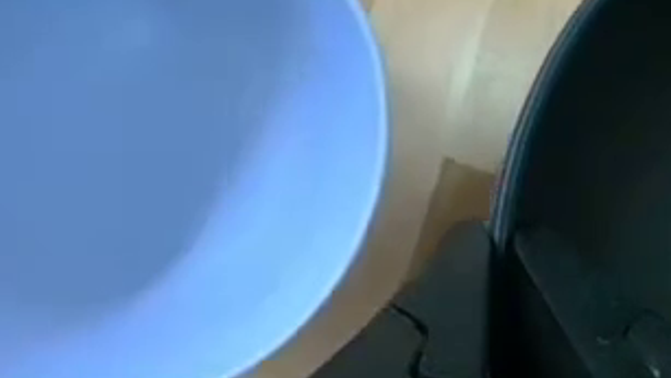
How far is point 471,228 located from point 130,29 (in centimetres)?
18.0

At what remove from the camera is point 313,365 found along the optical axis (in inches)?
10.16

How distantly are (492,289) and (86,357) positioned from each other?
0.16 metres

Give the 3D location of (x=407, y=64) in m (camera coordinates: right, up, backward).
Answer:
(0.028, 0.047, -0.263)

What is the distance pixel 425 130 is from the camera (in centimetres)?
26.2

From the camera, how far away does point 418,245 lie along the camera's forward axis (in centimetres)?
25.9

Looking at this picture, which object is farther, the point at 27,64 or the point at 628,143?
the point at 27,64

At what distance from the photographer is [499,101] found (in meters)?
0.26

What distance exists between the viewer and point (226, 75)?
0.817 ft

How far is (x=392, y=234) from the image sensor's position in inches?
10.23

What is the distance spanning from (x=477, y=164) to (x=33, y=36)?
0.15m

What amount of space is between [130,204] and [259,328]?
0.07m

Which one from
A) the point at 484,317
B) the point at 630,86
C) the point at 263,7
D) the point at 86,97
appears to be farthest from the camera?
the point at 86,97

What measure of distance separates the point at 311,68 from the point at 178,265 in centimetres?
8.0

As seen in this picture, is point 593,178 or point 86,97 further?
point 86,97

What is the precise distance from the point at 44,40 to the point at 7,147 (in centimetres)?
3.6

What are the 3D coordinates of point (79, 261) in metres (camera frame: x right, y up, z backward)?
(-0.081, -0.023, -0.246)

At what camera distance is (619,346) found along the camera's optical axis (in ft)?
0.21

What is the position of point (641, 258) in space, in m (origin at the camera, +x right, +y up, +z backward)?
(0.058, -0.013, -0.129)

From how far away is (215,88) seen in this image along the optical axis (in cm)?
25.2

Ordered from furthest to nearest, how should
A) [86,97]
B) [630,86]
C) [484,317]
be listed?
[86,97]
[630,86]
[484,317]

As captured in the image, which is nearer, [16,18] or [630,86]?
[630,86]

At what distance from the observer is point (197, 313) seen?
0.23m
